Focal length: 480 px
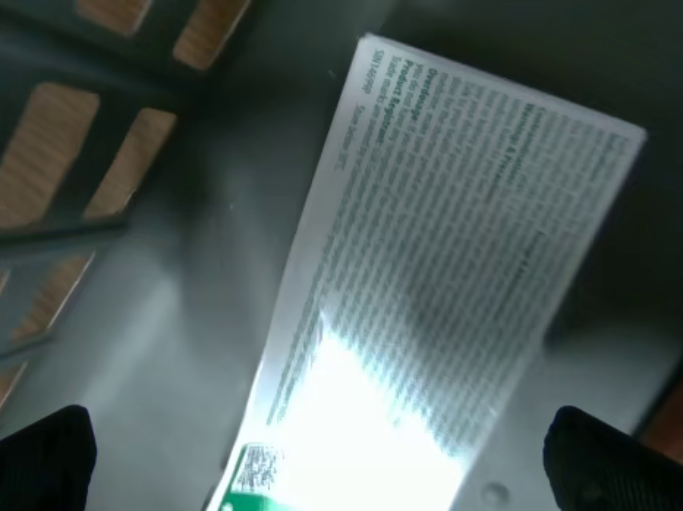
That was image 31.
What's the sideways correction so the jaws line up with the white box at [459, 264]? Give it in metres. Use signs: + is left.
-0.035
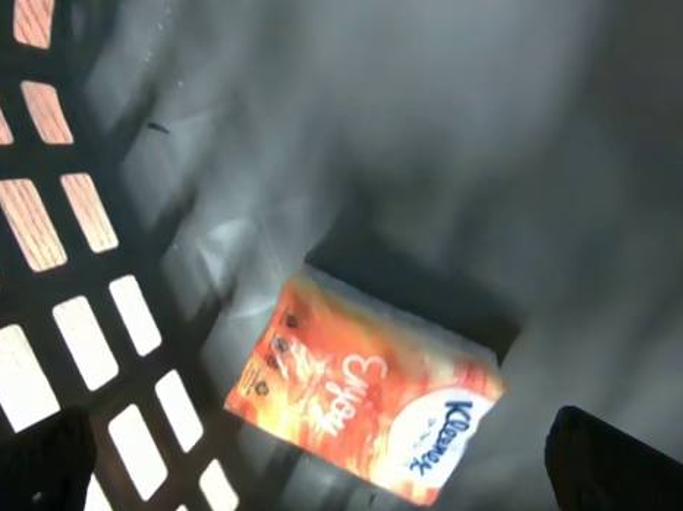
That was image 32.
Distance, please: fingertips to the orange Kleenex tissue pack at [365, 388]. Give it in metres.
0.048
